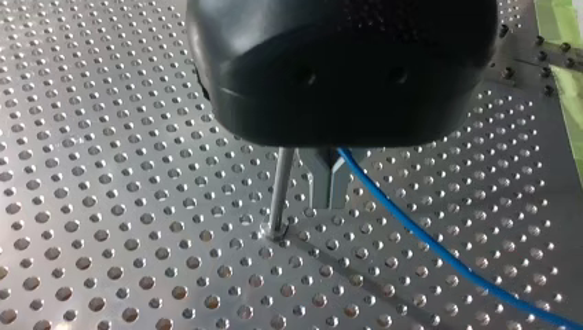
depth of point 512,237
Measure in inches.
11.8 inches
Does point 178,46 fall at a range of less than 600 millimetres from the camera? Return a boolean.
True
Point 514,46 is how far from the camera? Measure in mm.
453 millimetres
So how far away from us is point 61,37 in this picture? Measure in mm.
370 millimetres
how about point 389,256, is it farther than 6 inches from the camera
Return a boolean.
True
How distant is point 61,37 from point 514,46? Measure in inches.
17.8 inches
